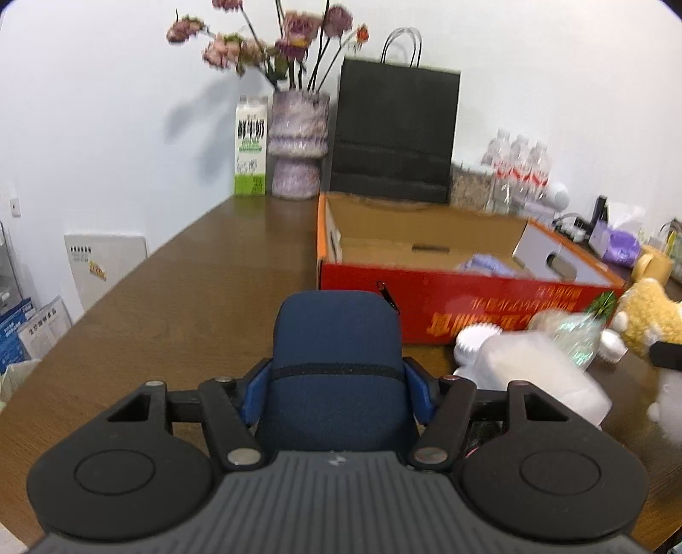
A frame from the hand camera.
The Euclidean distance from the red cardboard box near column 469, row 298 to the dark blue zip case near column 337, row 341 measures 153 mm.
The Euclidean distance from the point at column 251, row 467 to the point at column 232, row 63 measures 672 mm.
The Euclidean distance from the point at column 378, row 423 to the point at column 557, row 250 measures 413 mm.
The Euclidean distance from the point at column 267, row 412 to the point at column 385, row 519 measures 73 mm.
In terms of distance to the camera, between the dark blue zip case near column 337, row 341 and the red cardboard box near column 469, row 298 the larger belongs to the red cardboard box.
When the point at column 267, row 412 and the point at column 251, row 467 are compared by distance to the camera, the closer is the point at column 251, row 467.
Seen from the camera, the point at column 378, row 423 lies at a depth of 100 mm.
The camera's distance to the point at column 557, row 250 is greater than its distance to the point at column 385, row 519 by 329 mm.
